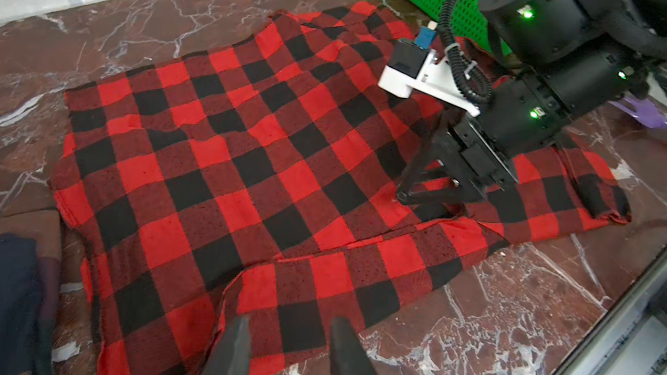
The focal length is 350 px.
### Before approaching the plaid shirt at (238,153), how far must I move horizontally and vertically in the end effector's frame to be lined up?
0.059 metres left, then 0.121 metres down

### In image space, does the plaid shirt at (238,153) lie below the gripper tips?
No

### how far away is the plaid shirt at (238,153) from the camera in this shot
Approx. 0.426 metres

